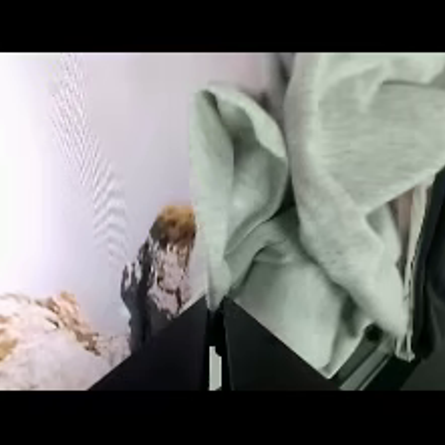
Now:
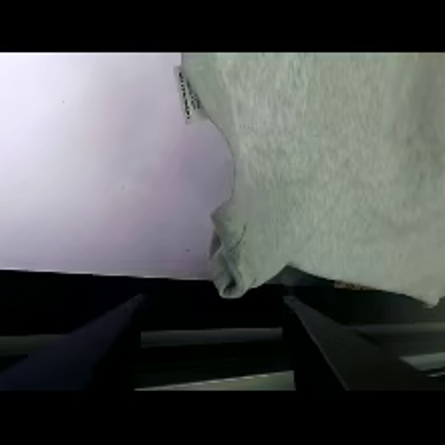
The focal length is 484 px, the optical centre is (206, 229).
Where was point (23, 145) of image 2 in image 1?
out of view
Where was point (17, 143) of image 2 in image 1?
out of view
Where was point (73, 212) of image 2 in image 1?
out of view
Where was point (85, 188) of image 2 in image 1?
out of view
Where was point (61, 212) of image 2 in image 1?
out of view
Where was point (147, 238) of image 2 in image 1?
out of view
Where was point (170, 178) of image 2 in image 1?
out of view
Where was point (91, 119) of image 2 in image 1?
out of view
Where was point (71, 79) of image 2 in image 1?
out of view
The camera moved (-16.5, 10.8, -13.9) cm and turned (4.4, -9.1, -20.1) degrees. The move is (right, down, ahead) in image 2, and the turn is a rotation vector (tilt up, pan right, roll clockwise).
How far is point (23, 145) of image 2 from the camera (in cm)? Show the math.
In image 1: out of view, so can't triangulate
Depth: about 23.4 cm
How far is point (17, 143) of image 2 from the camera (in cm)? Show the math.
In image 1: out of view, so can't triangulate
Depth: about 23.2 cm
